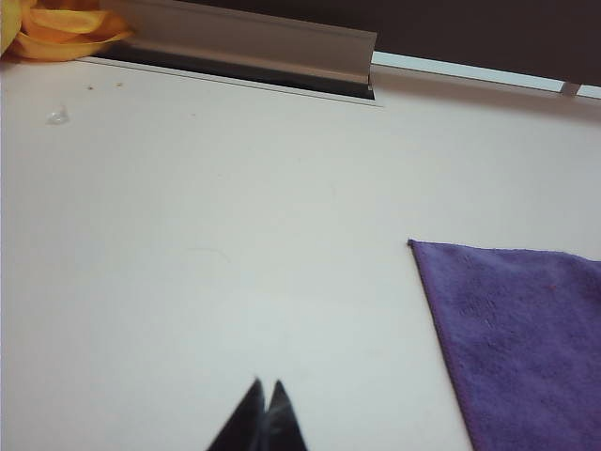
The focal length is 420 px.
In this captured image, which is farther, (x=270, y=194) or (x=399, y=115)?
(x=399, y=115)

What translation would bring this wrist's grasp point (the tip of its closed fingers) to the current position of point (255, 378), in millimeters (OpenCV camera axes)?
(-17, 39, 122)

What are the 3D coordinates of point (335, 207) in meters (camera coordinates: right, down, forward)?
(0.022, -0.016, 0.342)

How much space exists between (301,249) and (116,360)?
5.27 inches

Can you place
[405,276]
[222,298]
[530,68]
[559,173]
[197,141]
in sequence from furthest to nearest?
[530,68]
[559,173]
[197,141]
[405,276]
[222,298]

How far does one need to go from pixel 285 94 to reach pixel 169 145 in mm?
179

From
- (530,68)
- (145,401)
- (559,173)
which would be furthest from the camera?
(530,68)

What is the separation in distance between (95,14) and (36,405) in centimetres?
48.2

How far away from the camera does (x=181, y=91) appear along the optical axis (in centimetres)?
46.9

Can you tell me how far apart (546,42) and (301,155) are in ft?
1.417

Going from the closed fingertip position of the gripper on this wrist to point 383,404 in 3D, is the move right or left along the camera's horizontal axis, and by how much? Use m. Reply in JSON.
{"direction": "right", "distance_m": 0.047}

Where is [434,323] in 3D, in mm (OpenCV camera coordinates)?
(77, 59, 262)

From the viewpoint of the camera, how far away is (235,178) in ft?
1.159

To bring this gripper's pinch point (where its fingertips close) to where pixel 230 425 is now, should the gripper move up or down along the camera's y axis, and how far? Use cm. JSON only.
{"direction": "down", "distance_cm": 5.3}

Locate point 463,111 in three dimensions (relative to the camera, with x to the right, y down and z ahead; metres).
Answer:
(0.196, -0.146, 0.541)

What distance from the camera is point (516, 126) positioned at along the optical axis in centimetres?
52.9

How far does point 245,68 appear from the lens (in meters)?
0.556

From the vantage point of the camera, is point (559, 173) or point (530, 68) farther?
point (530, 68)

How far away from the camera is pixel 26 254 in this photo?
25.9 cm

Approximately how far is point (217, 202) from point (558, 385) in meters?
0.249

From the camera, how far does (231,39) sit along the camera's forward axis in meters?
0.568

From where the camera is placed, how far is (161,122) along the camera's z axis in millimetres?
408

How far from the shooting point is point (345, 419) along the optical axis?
207 millimetres

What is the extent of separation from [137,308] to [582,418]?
24.6cm

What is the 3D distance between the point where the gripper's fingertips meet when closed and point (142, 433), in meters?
0.125

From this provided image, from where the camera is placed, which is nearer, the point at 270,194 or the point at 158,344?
the point at 158,344
